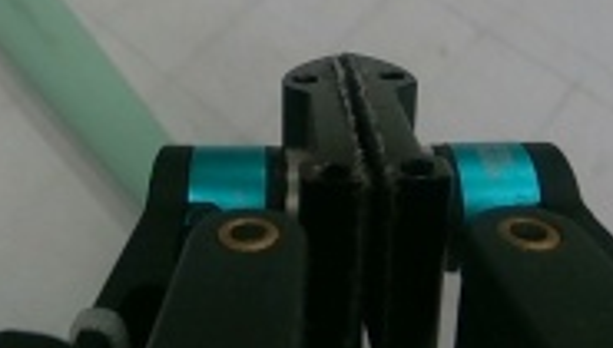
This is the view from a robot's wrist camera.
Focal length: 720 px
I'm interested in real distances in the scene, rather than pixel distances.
how far away is point (541, 197) from point (402, 130)
Tell me briefly. -> Approximately 0.6 in.
how far away is point (101, 147) from point (521, 134)
Tell me briefly. -> Approximately 3.0 in.
how far away is point (250, 263) from point (200, 114)
Tell me briefly. -> Approximately 2.8 in.
